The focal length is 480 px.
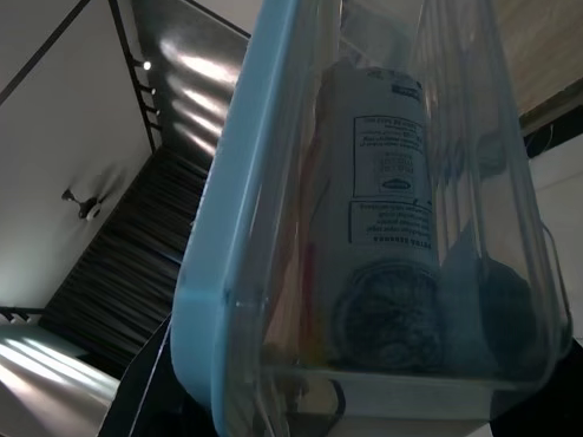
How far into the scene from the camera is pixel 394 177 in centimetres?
10.1

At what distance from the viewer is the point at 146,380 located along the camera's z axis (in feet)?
0.260

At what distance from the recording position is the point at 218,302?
77 millimetres

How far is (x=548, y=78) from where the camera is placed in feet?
1.035

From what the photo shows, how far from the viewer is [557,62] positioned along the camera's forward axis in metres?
0.317

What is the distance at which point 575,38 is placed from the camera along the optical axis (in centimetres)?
31.1

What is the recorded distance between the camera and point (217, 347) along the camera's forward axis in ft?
0.251
